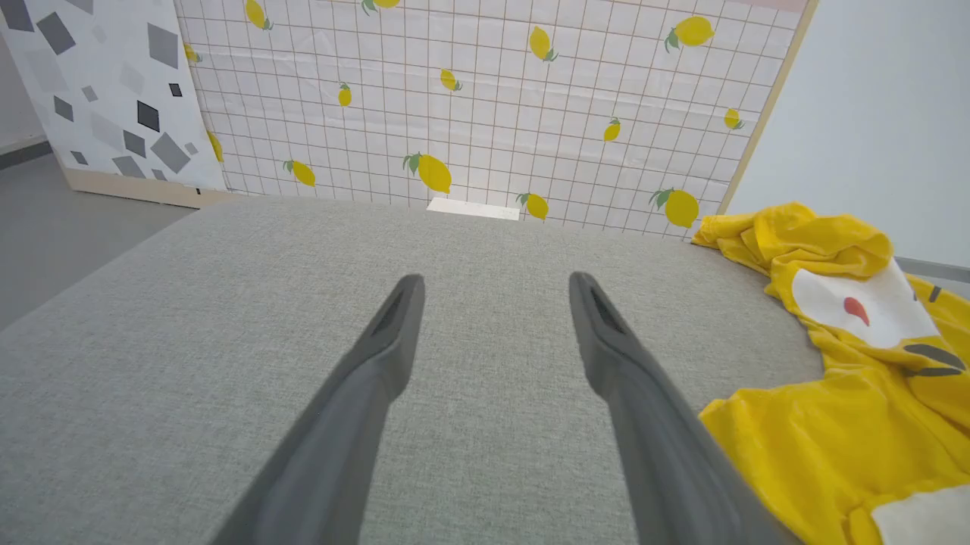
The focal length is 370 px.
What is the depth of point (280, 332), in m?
0.227
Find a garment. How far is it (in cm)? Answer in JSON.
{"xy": [833, 424], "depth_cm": 17.0}
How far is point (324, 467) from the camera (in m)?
0.058
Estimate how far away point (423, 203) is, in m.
0.922
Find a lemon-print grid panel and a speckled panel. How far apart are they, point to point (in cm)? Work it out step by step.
Lemon-print grid panel: at (485, 98), depth ≈ 77.3 cm
Speckled panel: at (105, 91), depth ≈ 84.8 cm
Difference across the image ≈ 92.0 cm
Depth difference = 84.8 − 77.3 = 7.5 cm
Distance = √(difference across the image² + depth difference²) = √(92.0² + 7.5²) = 92.3 cm
